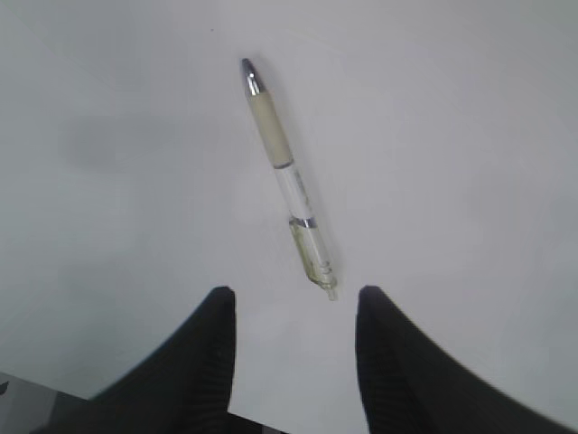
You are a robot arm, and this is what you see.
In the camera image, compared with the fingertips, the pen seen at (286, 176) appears higher.
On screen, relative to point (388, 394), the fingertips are higher.
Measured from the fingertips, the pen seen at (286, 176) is 12 cm away.
